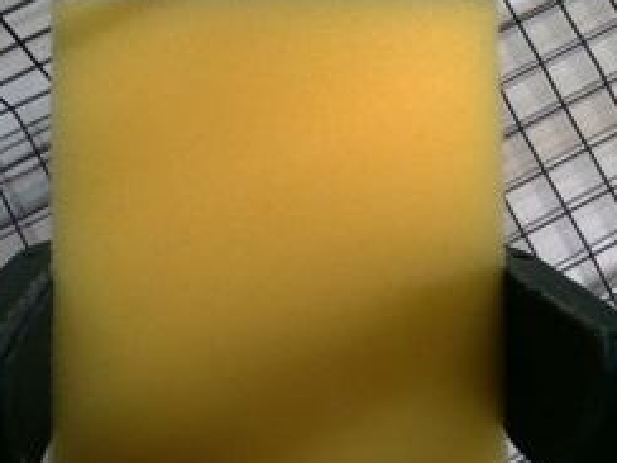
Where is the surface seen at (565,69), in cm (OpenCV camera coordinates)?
(6.9, -4.4, 16.2)

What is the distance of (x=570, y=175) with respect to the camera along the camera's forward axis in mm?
161

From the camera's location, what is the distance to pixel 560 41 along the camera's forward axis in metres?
0.16

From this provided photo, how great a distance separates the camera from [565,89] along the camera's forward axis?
162 millimetres

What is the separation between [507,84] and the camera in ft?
0.52

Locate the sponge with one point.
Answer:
[274,261]

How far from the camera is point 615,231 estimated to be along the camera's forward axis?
0.16 metres

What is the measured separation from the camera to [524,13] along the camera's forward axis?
161 millimetres

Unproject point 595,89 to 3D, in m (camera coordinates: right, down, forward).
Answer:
(0.077, -0.038, 0.163)

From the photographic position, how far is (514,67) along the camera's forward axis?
0.16 metres

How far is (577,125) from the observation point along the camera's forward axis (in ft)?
0.53

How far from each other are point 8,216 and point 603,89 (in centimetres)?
16.4
